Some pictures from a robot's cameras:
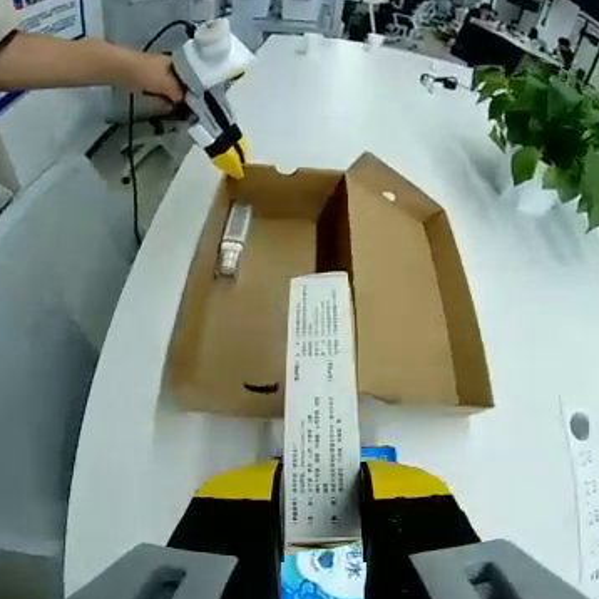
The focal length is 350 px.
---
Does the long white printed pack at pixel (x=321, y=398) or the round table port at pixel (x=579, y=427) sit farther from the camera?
The round table port
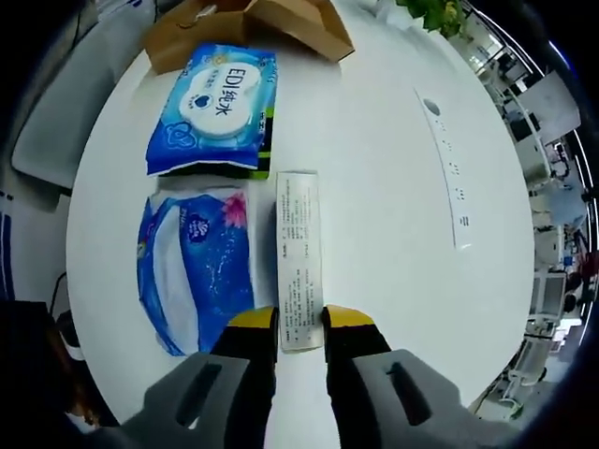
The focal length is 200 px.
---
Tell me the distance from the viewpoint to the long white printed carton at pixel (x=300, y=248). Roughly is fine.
12 cm
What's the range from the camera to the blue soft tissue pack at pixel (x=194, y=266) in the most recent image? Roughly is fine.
11 cm
